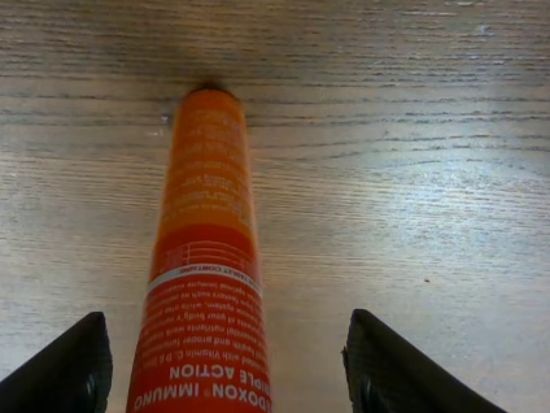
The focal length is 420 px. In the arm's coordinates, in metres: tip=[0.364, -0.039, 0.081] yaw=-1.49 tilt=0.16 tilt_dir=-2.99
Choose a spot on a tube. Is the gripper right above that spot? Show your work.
Tube: pixel (205, 235)
Where the gripper would land: (228, 134)
Error right in the picture: about -0.006 m
Error up in the picture: about 0.019 m (as if seen from straight overhead; perspective puts the point's pixel below the landing spot)
Picture right, in the arm's axes = (cos(yaw), sin(yaw)) = (cos(-1.49), sin(-1.49)) = (0.081, -0.997)
Picture up, in the arm's axes = (-sin(yaw), cos(yaw)) = (0.997, 0.081)
Move = error right * picture right + error up * picture up = -0.006 * (0.081, -0.997) + 0.019 * (0.997, 0.081) = (0.018, 0.008) m
Target = tip + move = (0.364, -0.039) + (0.018, 0.008) = (0.382, -0.031) m
Length of the move = sqrt(0.018^2 + 0.008^2) = 0.01970 m
Lined up (within 0.02 m)? 0.01970 < 0.02, so yes
